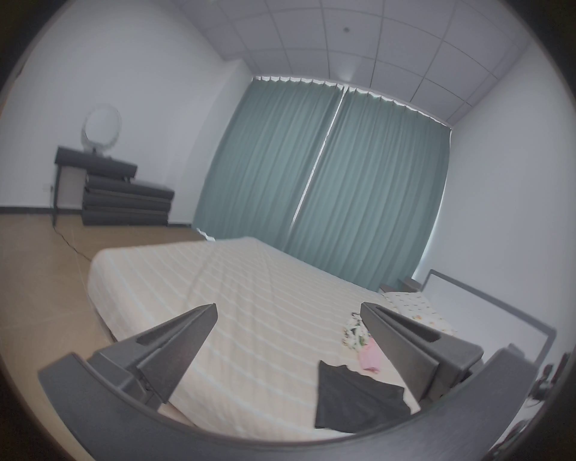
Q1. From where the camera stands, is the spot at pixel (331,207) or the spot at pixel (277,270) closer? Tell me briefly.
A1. Going with the spot at pixel (277,270).

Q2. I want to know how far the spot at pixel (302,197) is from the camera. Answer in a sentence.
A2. The camera is 1.93 metres from the spot at pixel (302,197).

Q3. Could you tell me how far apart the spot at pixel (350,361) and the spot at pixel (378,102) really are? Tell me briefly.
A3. Roughly 2.76 metres.

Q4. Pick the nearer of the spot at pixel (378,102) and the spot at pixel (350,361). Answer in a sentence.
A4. The spot at pixel (350,361) is in front.

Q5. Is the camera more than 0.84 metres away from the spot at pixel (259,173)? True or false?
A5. true

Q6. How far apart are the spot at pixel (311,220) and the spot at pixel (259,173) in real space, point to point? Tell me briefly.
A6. About 0.96 metres, straight-line.

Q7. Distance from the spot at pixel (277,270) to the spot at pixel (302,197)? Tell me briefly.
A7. 1.09 metres

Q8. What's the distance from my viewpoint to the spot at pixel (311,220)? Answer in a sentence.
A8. I'd estimate 1.91 metres.

